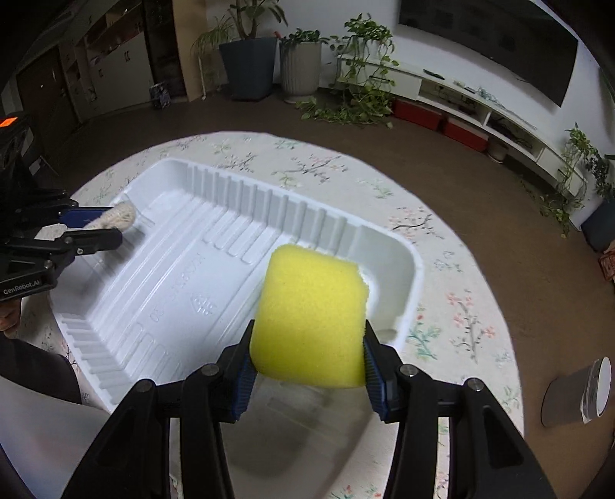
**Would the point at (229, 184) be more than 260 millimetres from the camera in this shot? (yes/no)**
no

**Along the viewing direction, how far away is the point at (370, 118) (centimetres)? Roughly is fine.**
123

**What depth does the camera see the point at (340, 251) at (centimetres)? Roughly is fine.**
18

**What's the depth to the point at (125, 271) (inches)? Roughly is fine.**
7

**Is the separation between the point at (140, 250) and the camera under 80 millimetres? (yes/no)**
no

